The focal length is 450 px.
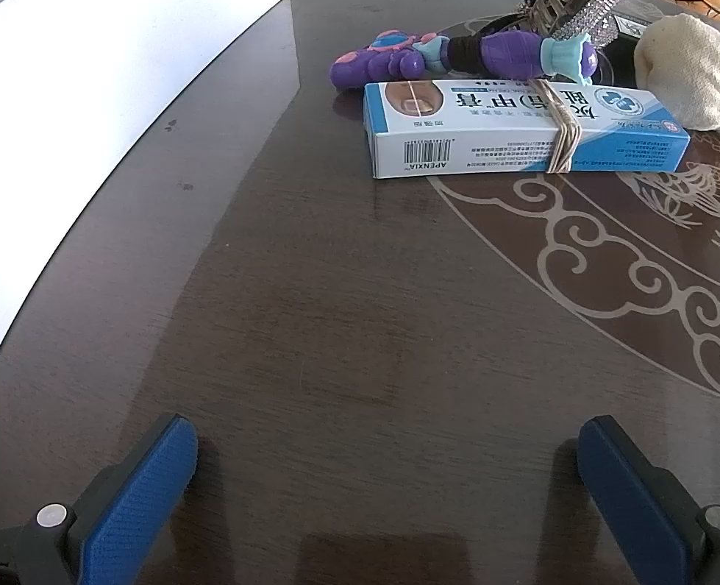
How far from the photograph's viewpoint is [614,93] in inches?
7.21

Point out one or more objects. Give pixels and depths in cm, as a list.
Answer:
- purple toy (462, 56): 19.7 cm
- glittery hair clip (569, 1): 17.5 cm
- cream knitted pouch (701, 78): 17.3 cm
- blue-and-white box (525, 137): 16.8 cm

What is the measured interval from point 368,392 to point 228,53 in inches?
9.99

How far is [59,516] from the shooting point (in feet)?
0.218

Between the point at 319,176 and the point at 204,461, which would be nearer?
the point at 204,461

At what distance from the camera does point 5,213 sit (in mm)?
138

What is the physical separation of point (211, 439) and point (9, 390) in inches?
3.64

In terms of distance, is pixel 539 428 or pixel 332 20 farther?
pixel 332 20

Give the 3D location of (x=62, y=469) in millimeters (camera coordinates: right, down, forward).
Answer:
(-100, 59, 119)

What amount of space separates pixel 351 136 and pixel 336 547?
17.2 cm

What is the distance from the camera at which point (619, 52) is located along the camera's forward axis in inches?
8.63

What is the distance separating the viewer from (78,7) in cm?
13.9

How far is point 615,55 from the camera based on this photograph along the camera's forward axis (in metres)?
0.222

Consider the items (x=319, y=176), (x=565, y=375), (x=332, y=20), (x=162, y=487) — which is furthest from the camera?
(x=332, y=20)

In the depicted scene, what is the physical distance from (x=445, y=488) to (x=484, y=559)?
0.077 ft

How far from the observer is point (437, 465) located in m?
0.120

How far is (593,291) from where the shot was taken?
0.493 ft

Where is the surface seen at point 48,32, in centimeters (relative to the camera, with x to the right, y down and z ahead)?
(-12.9, -10.4, 12.9)
